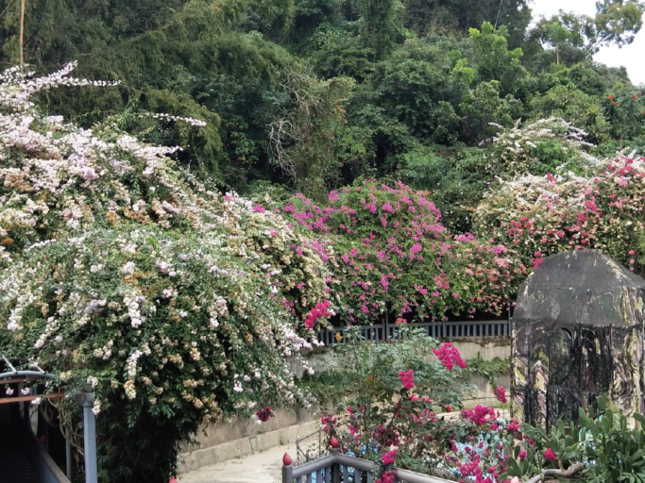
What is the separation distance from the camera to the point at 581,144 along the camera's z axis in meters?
18.2

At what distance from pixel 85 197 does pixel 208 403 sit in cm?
320

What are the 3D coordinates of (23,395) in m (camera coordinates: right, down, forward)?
(-2.76, 1.43, 7.06)

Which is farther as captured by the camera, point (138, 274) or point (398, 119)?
point (398, 119)

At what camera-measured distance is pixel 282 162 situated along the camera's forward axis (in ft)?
52.3

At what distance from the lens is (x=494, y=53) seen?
70.0 ft

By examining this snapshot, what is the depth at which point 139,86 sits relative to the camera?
1427 cm

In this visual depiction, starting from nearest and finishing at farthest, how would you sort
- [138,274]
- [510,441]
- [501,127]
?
[510,441] < [138,274] < [501,127]

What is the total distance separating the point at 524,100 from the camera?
21.6 meters

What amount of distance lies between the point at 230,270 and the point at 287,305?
2957 mm

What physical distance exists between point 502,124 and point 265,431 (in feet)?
36.5

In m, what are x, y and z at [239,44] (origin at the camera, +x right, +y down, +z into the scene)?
(-1.61, -3.82, 15.14)

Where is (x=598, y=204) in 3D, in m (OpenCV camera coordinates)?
(4.83, -0.66, 14.25)

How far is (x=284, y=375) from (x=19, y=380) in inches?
92.3

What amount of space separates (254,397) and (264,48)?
34.3 feet

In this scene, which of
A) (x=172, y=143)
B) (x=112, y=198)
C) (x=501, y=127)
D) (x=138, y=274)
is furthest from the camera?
(x=501, y=127)

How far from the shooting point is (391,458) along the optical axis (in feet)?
16.5

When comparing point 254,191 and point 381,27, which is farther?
point 381,27

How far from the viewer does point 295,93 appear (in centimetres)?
1611

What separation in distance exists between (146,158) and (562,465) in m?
6.20

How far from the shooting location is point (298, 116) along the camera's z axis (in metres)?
16.1

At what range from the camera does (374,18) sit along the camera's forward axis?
796 inches

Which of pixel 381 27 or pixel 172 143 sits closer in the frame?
pixel 172 143
